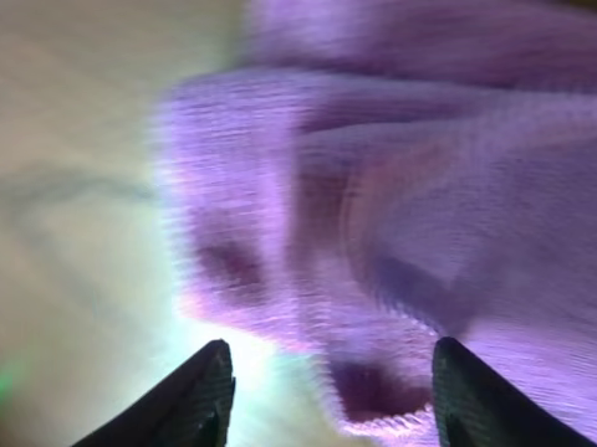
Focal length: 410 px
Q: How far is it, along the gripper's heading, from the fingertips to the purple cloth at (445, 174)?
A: Around 34 millimetres forward.
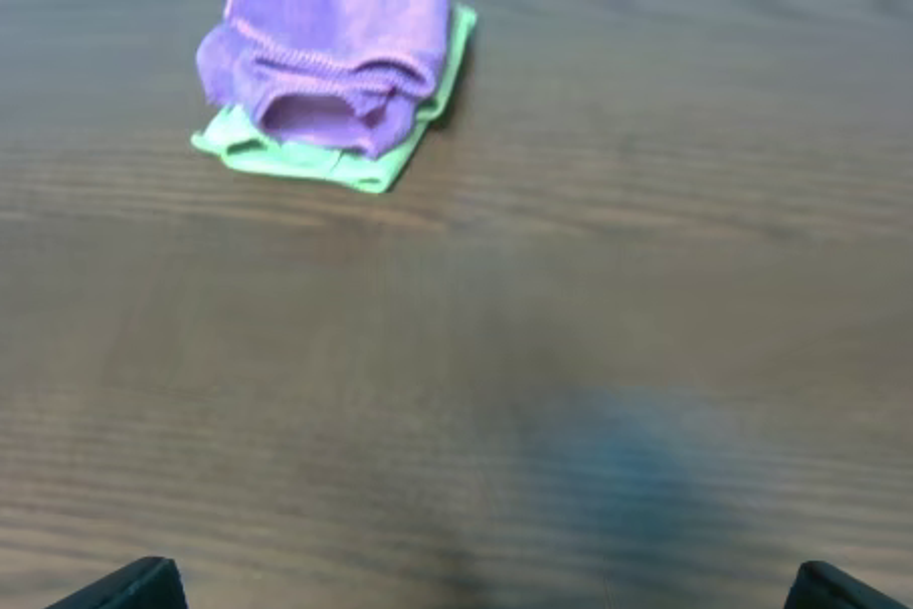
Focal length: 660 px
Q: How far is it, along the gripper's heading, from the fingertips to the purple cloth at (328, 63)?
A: Around 299 millimetres forward.
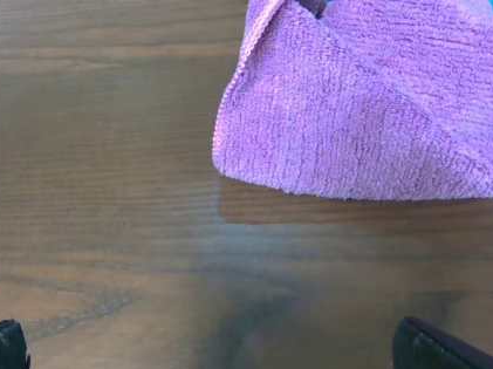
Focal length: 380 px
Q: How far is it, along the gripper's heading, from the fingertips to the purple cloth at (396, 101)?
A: Around 108 millimetres forward.
